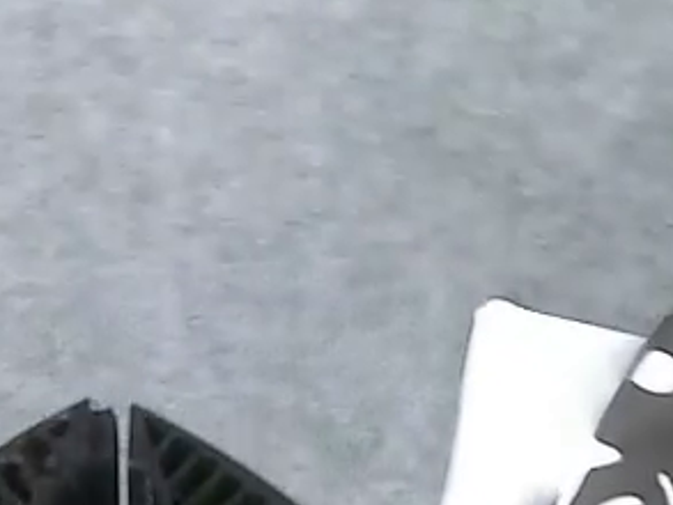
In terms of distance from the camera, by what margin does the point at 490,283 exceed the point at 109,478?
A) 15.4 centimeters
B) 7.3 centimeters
A
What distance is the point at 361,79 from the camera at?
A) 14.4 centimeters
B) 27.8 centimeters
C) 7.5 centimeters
B
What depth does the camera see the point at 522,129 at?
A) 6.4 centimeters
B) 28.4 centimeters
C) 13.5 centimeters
B
